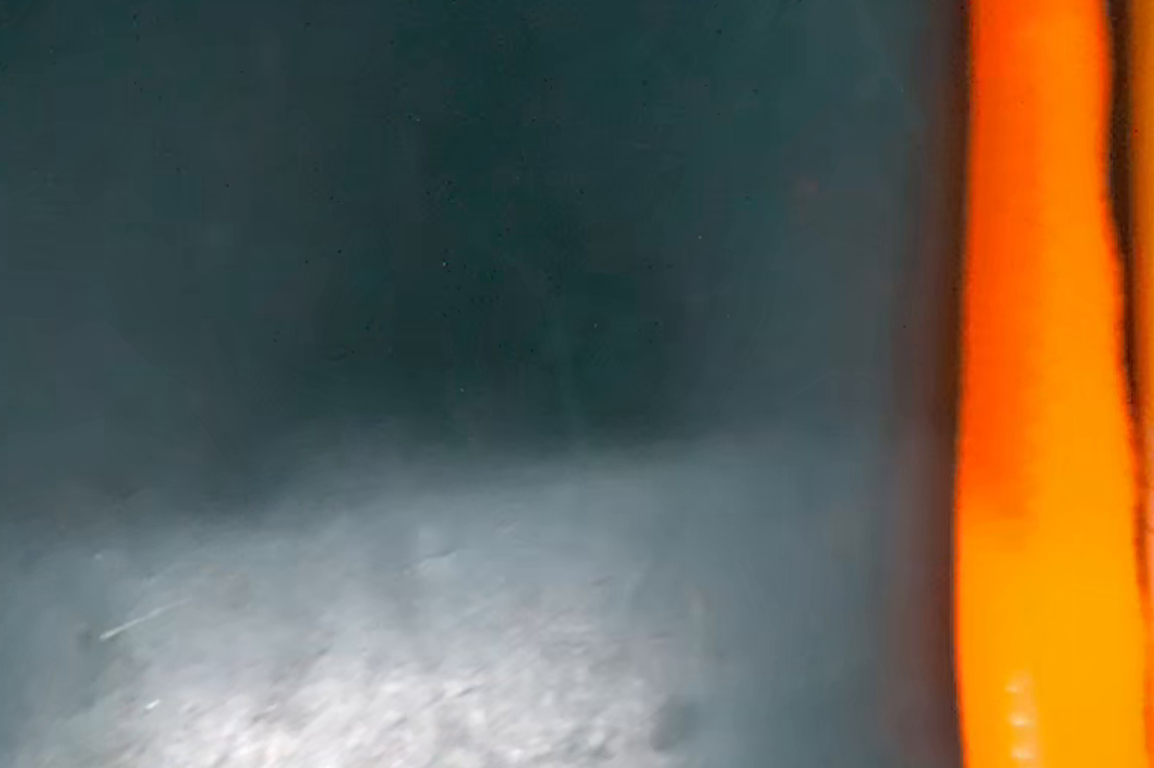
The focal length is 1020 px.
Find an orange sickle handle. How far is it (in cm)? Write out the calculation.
Pixel: (1047, 552)
Opposite edges: (962, 344), (1122, 332)
Span in pixels = √((1122 - 962)² + (344 - 332)²) = 160 px
Physical span ≈ 2.2 cm
Distance from the camera = focal length · physical span / span in pixels = 1020 · 2.2 / 160 = 14.0 cm
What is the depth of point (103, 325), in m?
0.140
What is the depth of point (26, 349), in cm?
13.9
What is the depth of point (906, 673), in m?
0.174
